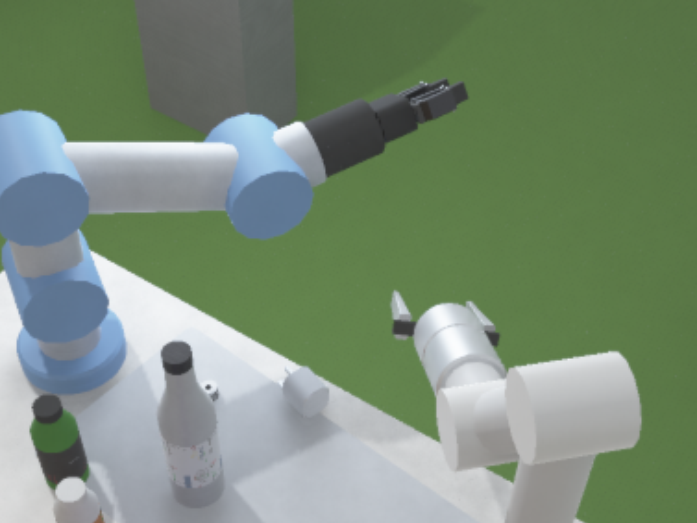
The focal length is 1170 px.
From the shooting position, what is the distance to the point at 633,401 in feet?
2.682

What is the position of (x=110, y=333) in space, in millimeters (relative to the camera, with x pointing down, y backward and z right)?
(87, -1412, -287)

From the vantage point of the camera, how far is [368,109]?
4.376ft

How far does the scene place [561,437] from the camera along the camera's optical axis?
81.3 centimetres

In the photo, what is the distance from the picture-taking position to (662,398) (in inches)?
96.61

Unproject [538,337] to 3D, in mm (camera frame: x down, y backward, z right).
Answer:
(168, -2573, 420)

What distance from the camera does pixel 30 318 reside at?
1.290 meters

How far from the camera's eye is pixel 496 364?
106.2 centimetres

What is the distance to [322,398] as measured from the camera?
1.357 m

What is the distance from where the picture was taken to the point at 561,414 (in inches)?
31.88

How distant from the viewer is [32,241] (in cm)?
121.8

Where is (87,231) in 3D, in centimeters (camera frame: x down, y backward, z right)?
(-6.9, -280.0, -61.9)
